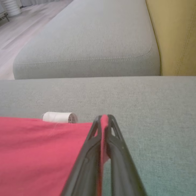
The spot at pixel (126, 36) appears at a camera distance of 48.5 centimetres.
Of the spot at pixel (92, 52) and the spot at pixel (187, 121), the camera is closer to the spot at pixel (187, 121).
From where the picture was taken, the spot at pixel (65, 81) is about 32.0 centimetres away.
The spot at pixel (176, 168) and the spot at pixel (56, 94) differ in depth, and the closer of them is the spot at pixel (176, 168).
As the crow flies, the spot at pixel (21, 7) to the spot at pixel (92, 52) is 400.9 centimetres.
The estimated depth of the spot at pixel (21, 7) from the camera is 339.0 centimetres.
In the real scene, the spot at pixel (65, 81) and the spot at pixel (56, 94) are separated by 5.2 centimetres, point to point.
